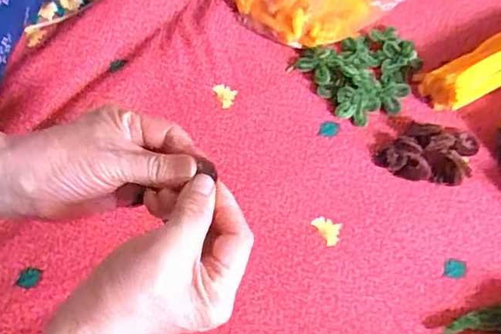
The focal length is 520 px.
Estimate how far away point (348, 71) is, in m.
0.520
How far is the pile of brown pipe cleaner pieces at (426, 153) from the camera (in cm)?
48.9
